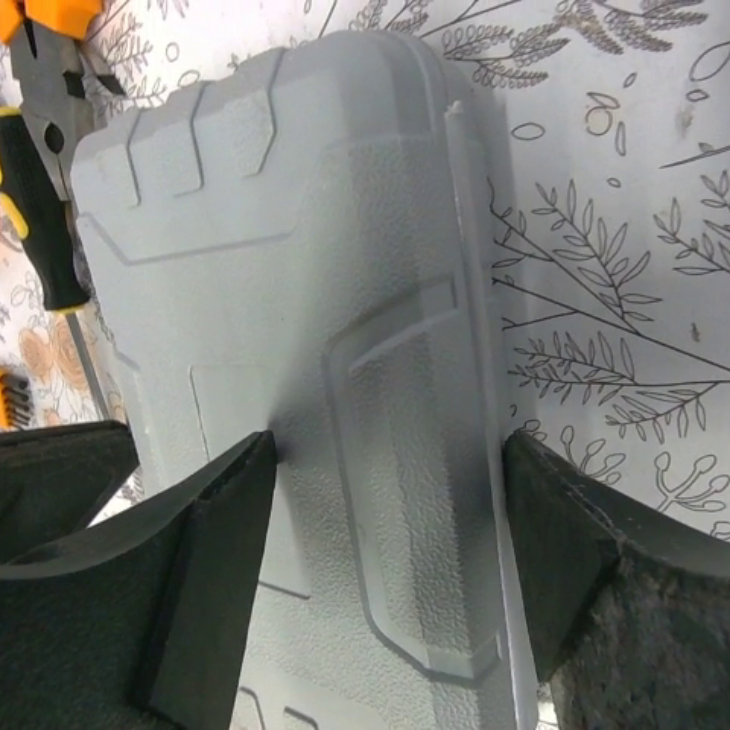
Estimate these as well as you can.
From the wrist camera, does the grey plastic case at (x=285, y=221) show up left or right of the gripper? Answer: Left
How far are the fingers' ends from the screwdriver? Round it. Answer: 8 in
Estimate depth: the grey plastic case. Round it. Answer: 5 in
